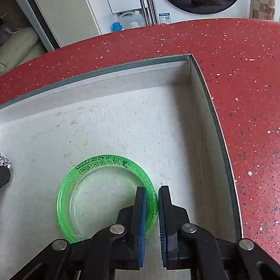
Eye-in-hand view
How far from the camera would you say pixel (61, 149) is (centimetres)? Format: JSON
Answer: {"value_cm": 17.4}
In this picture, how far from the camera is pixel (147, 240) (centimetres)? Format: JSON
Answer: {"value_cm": 11.7}
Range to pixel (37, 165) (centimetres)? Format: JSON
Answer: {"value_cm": 17.1}
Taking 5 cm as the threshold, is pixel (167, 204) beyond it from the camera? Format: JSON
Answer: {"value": true}
